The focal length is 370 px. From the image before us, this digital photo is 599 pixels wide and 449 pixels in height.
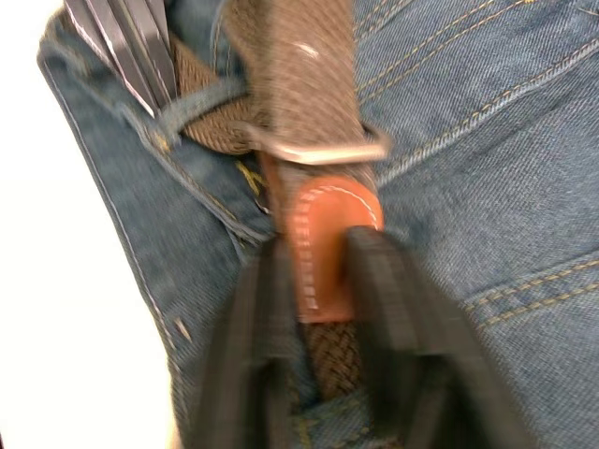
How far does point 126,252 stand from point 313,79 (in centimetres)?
9.9

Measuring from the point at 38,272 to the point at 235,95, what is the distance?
11.6cm

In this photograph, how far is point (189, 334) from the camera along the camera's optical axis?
12.2 cm

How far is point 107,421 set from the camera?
12.9cm

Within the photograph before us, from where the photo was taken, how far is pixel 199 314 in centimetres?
12.2

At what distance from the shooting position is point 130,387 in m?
0.13

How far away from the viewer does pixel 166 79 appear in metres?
0.15

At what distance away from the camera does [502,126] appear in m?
0.13

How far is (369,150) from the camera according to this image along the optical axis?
0.10 metres

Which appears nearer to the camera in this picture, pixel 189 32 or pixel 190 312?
pixel 190 312

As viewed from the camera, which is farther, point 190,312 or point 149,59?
point 149,59

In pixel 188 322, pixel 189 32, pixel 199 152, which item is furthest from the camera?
pixel 189 32

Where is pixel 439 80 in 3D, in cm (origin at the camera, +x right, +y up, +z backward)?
(5.3, 5.3, -13.9)

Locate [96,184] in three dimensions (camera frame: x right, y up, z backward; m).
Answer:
(-0.089, 0.016, -0.163)

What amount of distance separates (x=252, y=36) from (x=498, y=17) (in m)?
0.10

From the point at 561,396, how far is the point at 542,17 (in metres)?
0.13

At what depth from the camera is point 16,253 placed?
0.17 m

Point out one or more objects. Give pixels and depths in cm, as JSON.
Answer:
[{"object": "silver buckle", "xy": [328, 155], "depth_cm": 9.8}]
